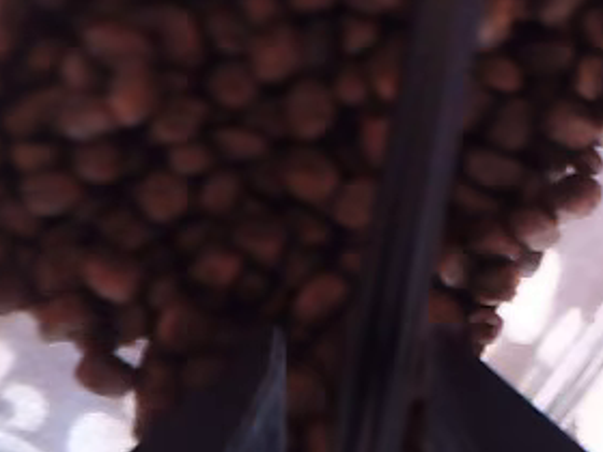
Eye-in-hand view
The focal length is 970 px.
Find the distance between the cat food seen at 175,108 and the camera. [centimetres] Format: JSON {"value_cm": 15}
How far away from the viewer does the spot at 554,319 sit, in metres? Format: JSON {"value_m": 0.21}
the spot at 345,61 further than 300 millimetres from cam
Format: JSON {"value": false}
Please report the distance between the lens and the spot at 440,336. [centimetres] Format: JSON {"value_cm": 13}
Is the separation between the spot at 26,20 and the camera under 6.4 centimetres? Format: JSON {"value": false}
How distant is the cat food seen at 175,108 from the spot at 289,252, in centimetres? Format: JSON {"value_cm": 3}
